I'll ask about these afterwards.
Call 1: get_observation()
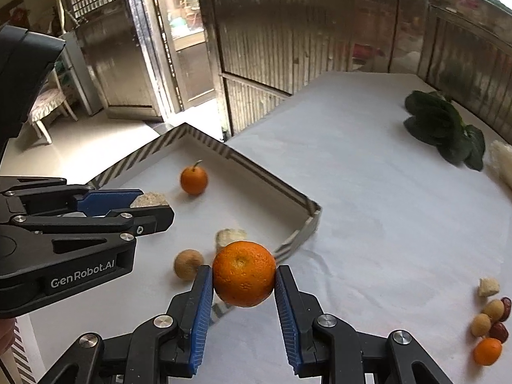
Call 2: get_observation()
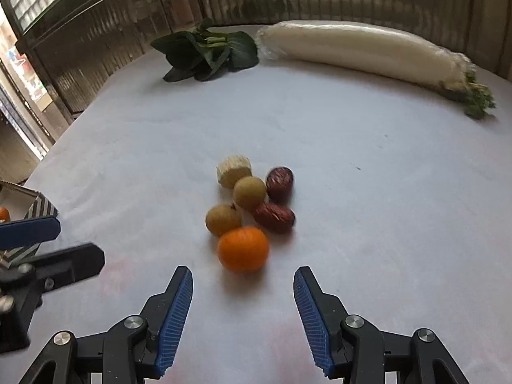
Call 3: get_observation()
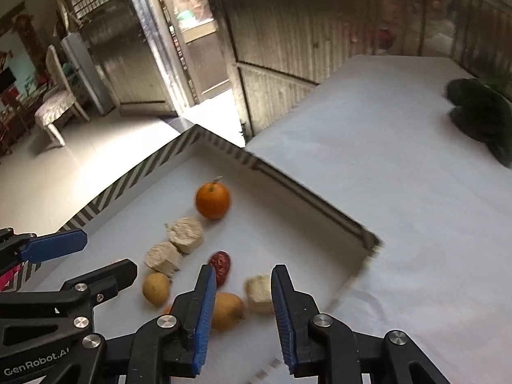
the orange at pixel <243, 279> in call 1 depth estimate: 11 centimetres.
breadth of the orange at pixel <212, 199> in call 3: 3 centimetres.
